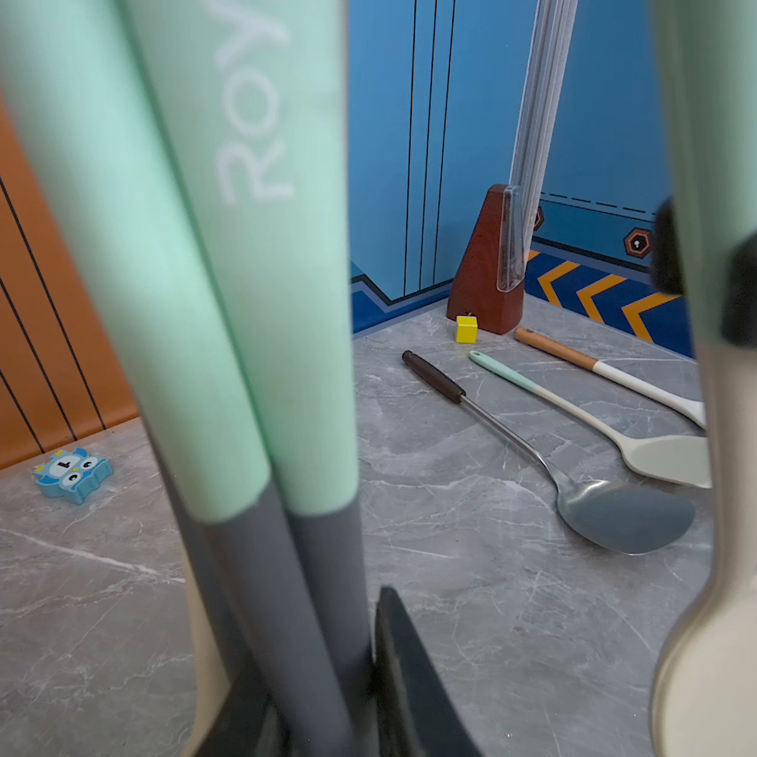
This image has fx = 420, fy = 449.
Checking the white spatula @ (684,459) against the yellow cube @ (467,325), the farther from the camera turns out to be the yellow cube.
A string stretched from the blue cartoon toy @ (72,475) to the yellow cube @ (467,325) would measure 22 inches.
